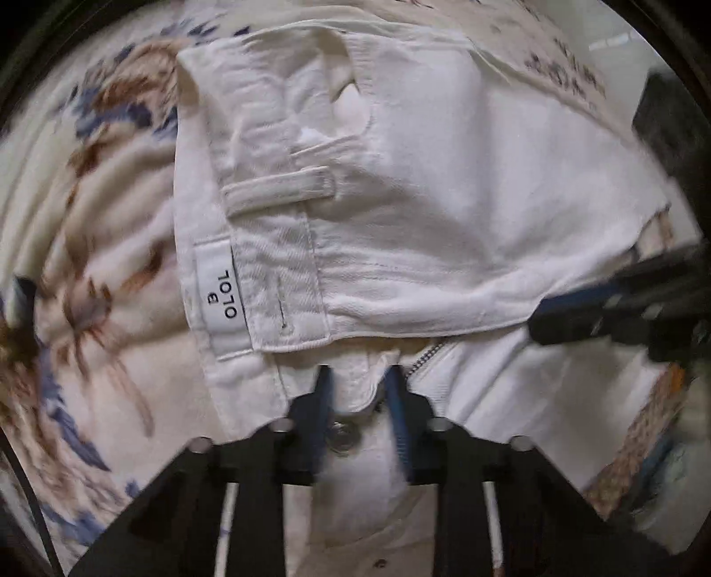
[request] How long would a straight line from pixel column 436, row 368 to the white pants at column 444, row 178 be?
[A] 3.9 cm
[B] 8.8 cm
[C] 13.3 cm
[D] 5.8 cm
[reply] B
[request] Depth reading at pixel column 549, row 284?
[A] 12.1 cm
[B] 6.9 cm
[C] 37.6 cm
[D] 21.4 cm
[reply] A
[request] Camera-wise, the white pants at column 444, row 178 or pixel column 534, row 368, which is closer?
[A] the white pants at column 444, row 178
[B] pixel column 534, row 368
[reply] A
